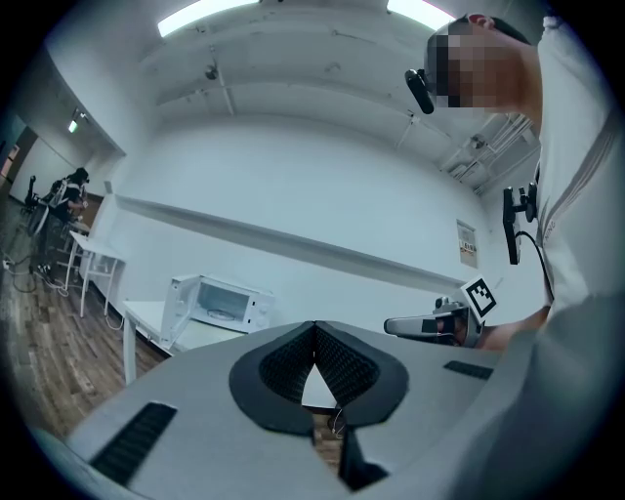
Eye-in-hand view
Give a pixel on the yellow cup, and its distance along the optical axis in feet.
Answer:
There isn't a yellow cup in this view.
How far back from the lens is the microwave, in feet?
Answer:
3.0 feet.
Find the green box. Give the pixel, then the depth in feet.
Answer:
I don't see the green box anywhere in the frame.
